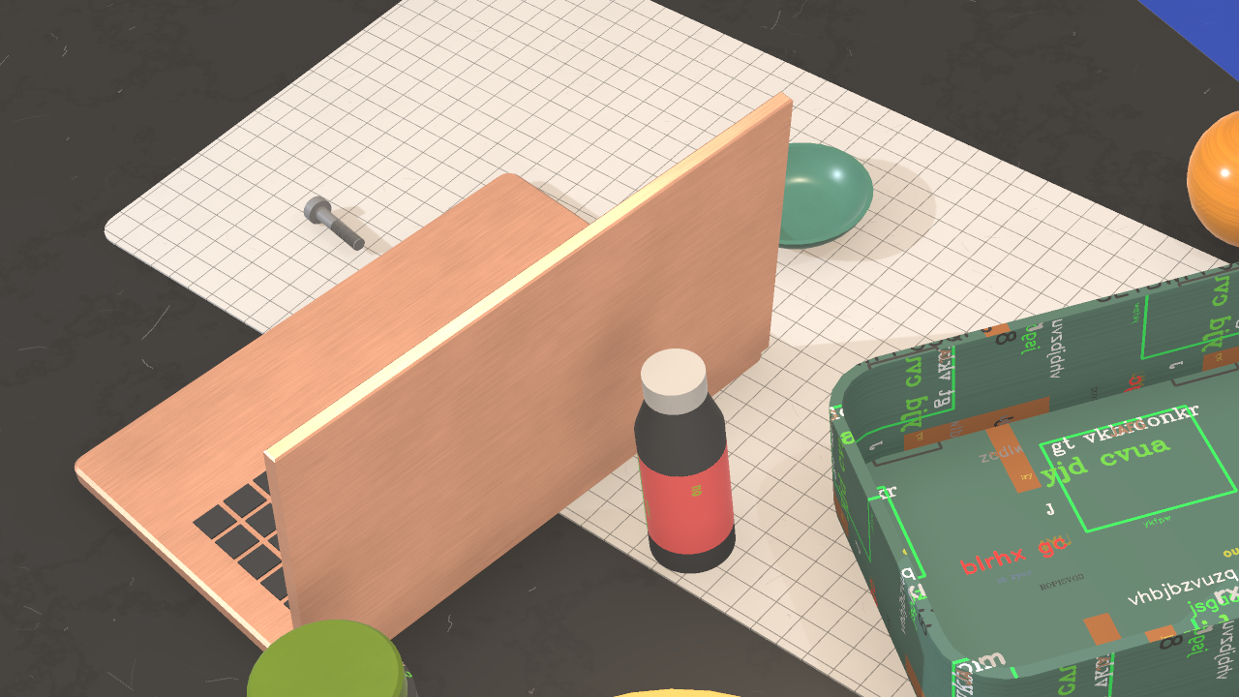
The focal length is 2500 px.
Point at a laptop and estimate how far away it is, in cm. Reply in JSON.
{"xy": [455, 400], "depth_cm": 110.9}
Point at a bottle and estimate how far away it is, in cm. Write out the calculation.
Location: (683, 465)
Opposite edges: (639, 466), (727, 456)
Size in the image = √((727 - 639)² + (466 - 456)²) = 89 px
Physical size ≈ 4.2 cm
Distance = focal length × physical size / size in the image = 2500 × 4.2 / 89 = 118.0 cm
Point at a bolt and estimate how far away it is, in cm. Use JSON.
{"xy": [323, 215], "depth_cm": 141.3}
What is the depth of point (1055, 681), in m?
1.082
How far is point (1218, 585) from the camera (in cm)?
118.2
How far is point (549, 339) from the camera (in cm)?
113.7
